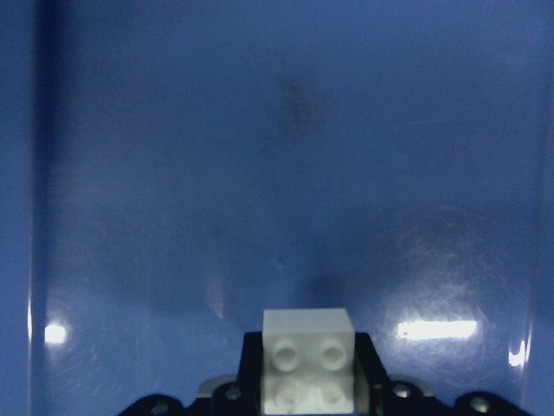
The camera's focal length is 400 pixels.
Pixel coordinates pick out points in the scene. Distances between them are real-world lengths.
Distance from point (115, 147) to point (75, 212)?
0.034 metres
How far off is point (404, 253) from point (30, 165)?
0.166 metres
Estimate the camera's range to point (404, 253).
0.175 metres
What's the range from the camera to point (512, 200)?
0.173 metres
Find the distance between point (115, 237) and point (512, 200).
0.173 metres
